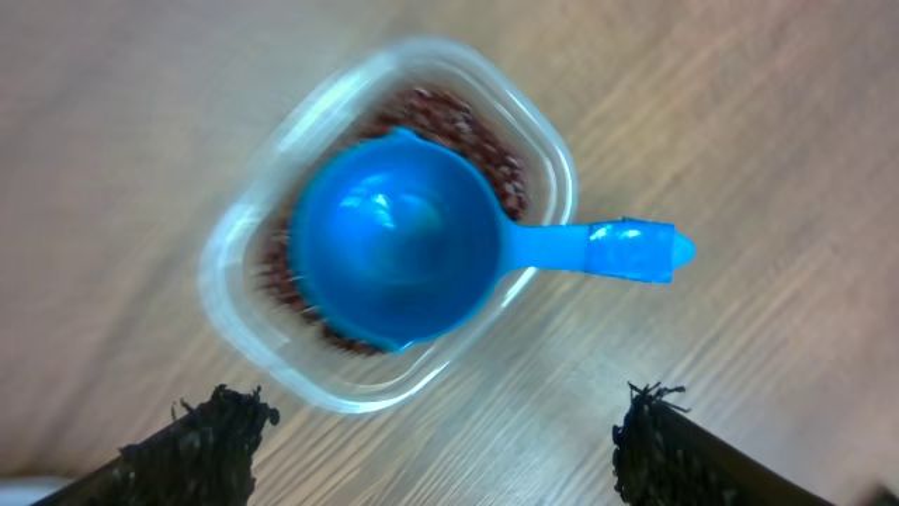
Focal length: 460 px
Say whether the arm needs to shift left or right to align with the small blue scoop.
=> For alignment with the small blue scoop, the direction of travel is left.
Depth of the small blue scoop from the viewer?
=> Relative to the camera, the small blue scoop sits at a depth of 22.8 cm.
